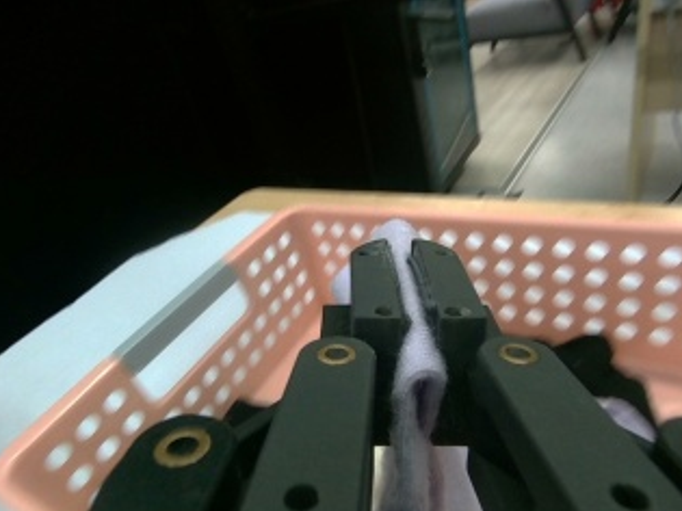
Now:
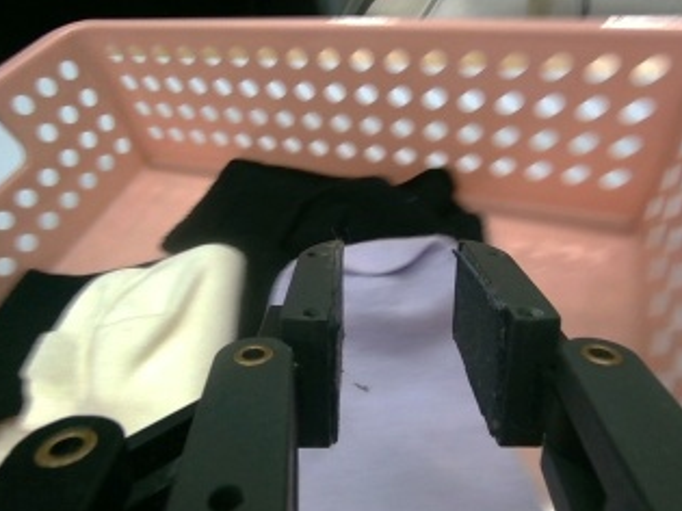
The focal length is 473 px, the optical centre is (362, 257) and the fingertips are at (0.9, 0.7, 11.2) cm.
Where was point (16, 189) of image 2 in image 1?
[240, 331]
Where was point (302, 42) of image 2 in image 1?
[481, 228]
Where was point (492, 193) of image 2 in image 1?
[652, 360]
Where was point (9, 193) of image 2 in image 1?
[236, 334]
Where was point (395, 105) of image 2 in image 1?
[558, 280]
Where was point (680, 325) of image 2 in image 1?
out of view
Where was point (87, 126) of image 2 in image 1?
[289, 282]
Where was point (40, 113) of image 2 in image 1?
[262, 273]
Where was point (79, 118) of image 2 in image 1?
[285, 275]
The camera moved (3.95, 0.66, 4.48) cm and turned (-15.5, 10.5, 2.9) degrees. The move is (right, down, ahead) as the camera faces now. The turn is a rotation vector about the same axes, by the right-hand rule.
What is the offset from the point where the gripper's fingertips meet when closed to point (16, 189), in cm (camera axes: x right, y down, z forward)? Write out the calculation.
Same point in image 1: (240, 331)
Lens distortion: small
With the camera's turn undone = (240, 331) rotated by (15.5, -10.5, -2.9) degrees = (144, 211)
Disparity in x = 144 - 16 = 128 px
Pixels from centre = 144 - 362 = -218 px
Depth = (focal length * move right - pixels from centre * move ahead) / disparity = (473 * 3.95 - (-218) * 4.48) / 128 = (1868.35 - (-976.64)) / 128 = 2844.99 / 128 = 22.2 cm
Right of the camera ≈ -16.4 cm
Down from the camera ≈ -3.2 cm
From the fingertips = (right, down, depth) - fingertips = (-16.4, -3.2, 22.2) - (0.9, 0.7, 11.2) = (-17.3, -3.9, 11.0) cm
If I closed now, would that point be between the fingertips? no
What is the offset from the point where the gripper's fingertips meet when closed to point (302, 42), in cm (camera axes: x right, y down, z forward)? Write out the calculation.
Same point in image 1: (481, 228)
Lens distortion: small
With the camera's turn undone = (481, 228) rotated by (15.5, -10.5, -2.9) degrees = (391, 93)
Disparity in x = 391 - 302 = 89 px
Pixels from centre = 391 - 362 = 29 px
Depth = (focal length * move right - pixels from centre * move ahead) / disparity = (473 * 3.95 - 29 * 4.48) / 89 = (1868.35 - 129.92) / 89 = 1738.43 / 89 = 19.5 cm
Right of the camera = (x - centre x) * depth / focal length = (302 - 362) * 19.5 / 473 = -2.5 cm
Down from the camera = (y - centre y) * depth / focal length = (42 - 257) * 19.5 / 473 = -8.9 cm
From the fingertips = (right, down, depth) - fingertips = (-2.5, -8.9, 19.5) - (0.9, 0.7, 11.2) = (-3.4, -9.6, 8.3) cm
If I closed now, would that point be between the fingertips? no
